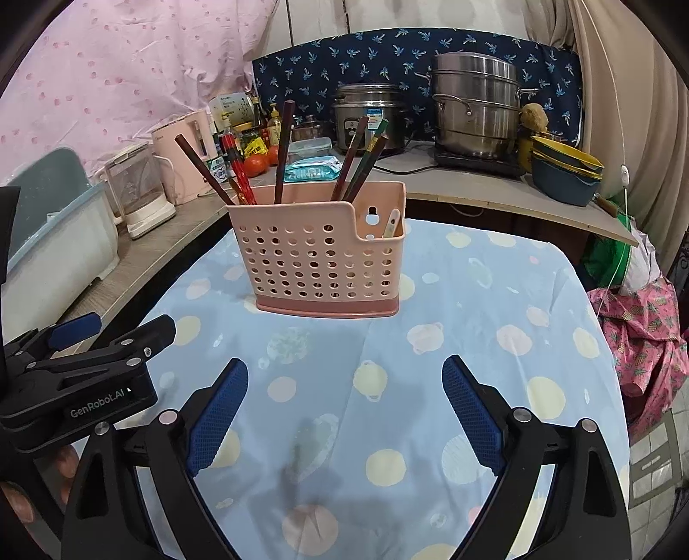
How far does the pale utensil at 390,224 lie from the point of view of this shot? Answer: 29.7 cm
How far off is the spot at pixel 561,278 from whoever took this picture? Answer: 34.3 cm
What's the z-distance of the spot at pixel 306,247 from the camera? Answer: 26.8 cm
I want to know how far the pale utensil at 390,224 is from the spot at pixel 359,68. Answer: 98.5 cm
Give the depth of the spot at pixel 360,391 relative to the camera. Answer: 24.7 cm
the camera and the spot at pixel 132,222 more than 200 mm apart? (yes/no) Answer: yes
